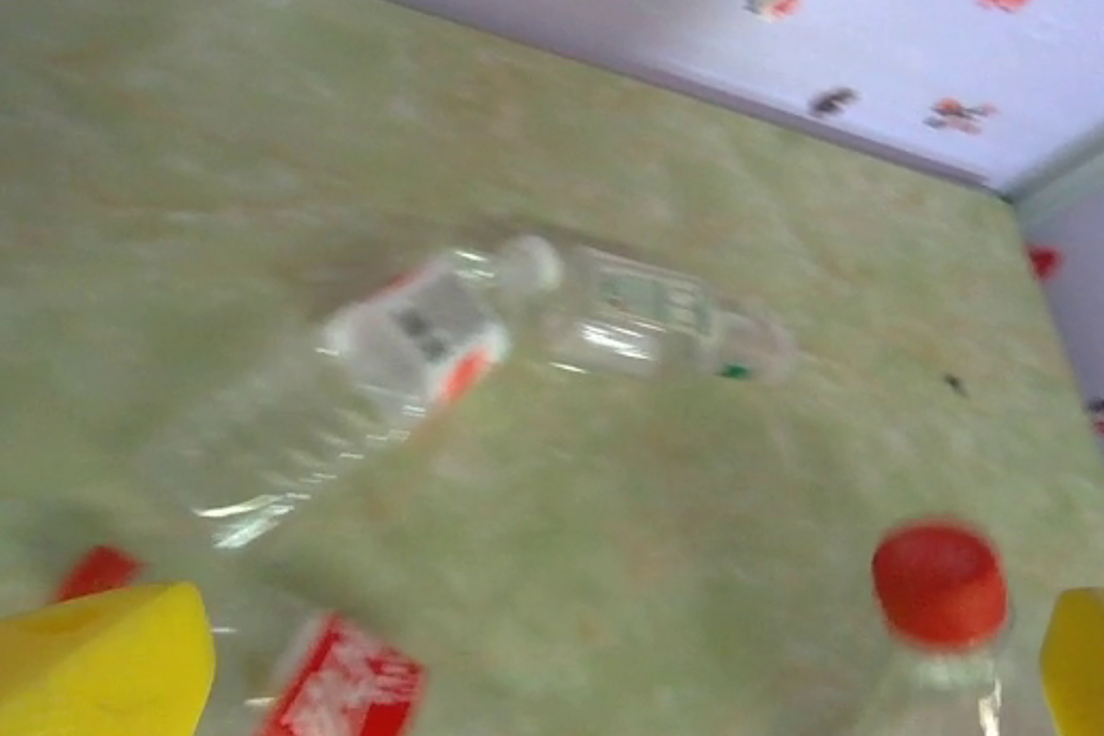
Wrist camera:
gripper opening for the cap near (936, 568) = 0.030 m
distance camera to the cap near (936, 568) = 0.197 m
